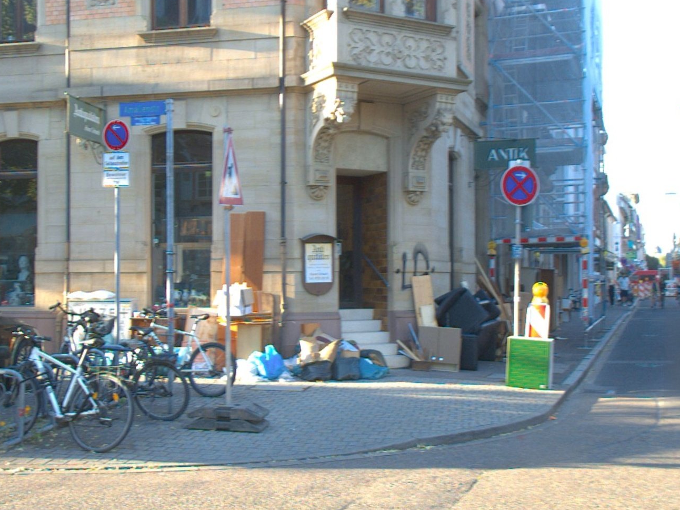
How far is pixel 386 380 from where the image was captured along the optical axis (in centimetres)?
1271

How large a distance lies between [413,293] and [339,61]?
414 centimetres

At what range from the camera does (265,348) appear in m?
13.6

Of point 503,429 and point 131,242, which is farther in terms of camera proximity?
point 131,242

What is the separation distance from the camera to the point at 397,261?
14912mm

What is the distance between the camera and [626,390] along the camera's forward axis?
1314 centimetres

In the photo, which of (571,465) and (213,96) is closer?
(571,465)

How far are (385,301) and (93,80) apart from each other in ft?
20.7

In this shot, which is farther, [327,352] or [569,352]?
[569,352]

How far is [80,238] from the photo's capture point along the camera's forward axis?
47.8 feet

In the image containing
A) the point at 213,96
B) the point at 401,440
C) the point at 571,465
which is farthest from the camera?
the point at 213,96

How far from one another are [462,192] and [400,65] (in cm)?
461

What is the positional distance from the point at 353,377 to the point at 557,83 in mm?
10042

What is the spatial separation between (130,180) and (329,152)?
3.63m

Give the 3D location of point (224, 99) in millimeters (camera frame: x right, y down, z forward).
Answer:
(-1928, -2475, 14146)

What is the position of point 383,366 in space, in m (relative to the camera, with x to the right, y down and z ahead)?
(0.70, 1.69, 13.55)

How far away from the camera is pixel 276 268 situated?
1397cm

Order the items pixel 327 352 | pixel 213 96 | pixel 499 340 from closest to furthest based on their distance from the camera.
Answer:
pixel 327 352 < pixel 213 96 < pixel 499 340

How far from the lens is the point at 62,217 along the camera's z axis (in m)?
14.8

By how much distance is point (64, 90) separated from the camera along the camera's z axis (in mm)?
14563

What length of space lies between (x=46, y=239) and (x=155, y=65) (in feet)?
11.5

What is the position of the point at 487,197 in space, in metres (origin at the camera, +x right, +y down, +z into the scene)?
(3.65, -1.35, 21.30)

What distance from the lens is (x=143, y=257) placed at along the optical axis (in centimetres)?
1437
